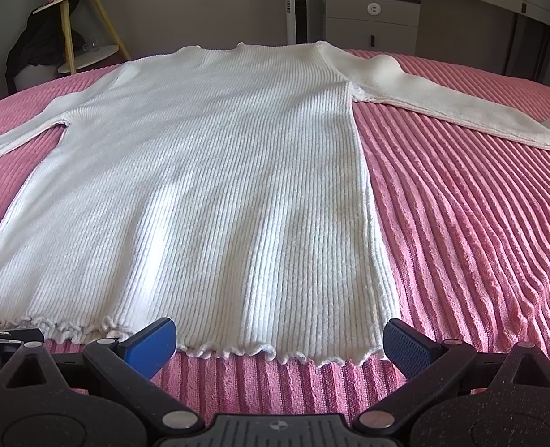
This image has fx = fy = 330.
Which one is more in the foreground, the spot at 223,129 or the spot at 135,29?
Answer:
the spot at 223,129
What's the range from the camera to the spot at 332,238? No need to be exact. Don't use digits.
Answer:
twenty-five centimetres
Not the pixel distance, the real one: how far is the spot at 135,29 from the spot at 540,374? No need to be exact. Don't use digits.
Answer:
two hundred eleven centimetres
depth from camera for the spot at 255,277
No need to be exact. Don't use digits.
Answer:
twenty-three centimetres
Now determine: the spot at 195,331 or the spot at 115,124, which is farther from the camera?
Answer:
the spot at 115,124
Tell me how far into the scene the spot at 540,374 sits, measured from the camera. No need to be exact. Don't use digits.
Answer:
six centimetres
